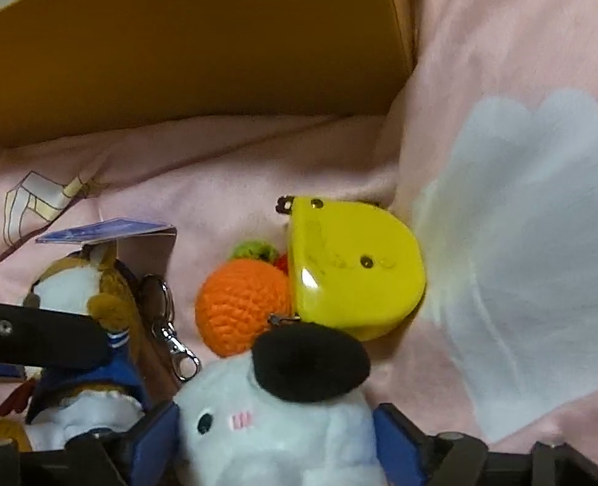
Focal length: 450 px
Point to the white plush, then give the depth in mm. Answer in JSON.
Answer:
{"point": [279, 443], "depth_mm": 120}
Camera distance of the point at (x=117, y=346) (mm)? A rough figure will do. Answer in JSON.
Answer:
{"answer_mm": 155}
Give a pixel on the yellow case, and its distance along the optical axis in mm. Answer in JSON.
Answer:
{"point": [353, 270], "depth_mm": 157}
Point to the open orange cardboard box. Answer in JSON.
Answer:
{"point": [174, 23]}
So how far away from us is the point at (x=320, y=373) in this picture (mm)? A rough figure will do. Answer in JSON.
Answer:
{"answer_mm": 130}
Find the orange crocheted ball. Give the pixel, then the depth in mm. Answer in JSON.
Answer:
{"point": [239, 307], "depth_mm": 160}
